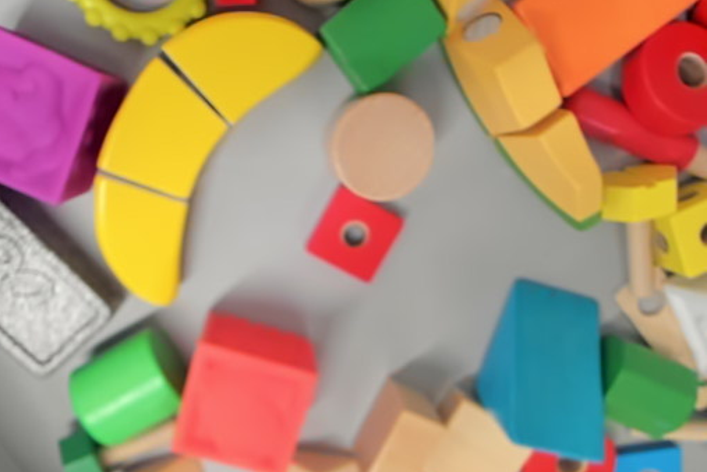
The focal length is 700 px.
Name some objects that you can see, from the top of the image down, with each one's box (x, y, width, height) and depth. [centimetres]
1. yellow curved block: [162, 13, 160, 110], 28.9 cm
2. yellow curved block: [98, 59, 129, 141], 29.7 cm
3. round wooden disc: [330, 94, 104, 107], 28.8 cm
4. yellow curved block: [498, 109, 104, 114], 29.0 cm
5. yellow curved block: [602, 165, 76, 58], 30.7 cm
6. yellow curved block: [95, 175, 93, 131], 31.2 cm
7. red square with hole: [307, 187, 96, 95], 34.0 cm
8. green cylinder: [70, 328, 115, 117], 32.2 cm
9. green rectangular block: [602, 337, 97, 101], 32.9 cm

